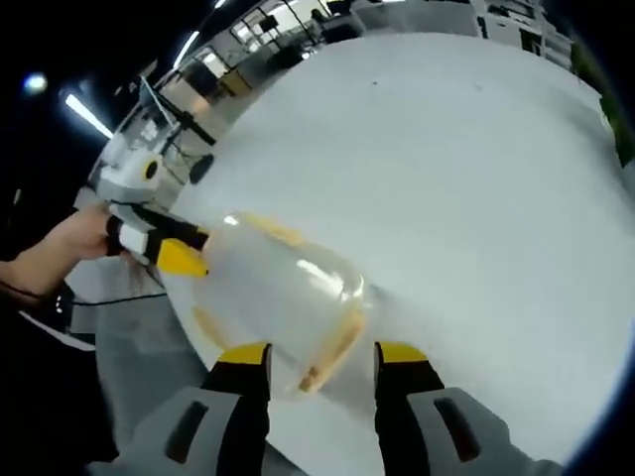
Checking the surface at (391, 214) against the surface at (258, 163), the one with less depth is the surface at (391, 214).
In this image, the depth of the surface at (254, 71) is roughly 3085 millimeters.
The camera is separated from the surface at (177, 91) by 2976 millimeters.
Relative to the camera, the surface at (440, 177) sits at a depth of 197 millimeters.
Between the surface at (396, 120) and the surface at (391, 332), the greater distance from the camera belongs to the surface at (396, 120).
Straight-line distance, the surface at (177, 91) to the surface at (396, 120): 5481 millimeters.
